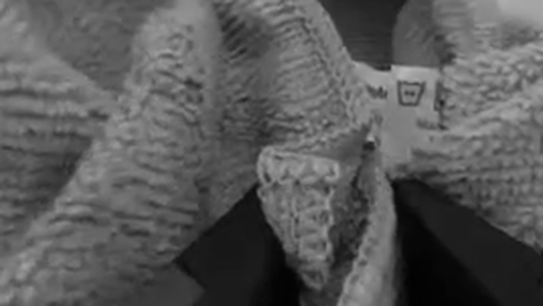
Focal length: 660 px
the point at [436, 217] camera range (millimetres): 90
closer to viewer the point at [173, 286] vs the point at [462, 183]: point at [173, 286]
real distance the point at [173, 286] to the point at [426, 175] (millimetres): 43
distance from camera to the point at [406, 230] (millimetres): 96
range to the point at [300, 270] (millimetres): 84
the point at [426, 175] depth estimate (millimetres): 96
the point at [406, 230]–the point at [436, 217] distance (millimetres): 7
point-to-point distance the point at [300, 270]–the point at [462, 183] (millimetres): 28
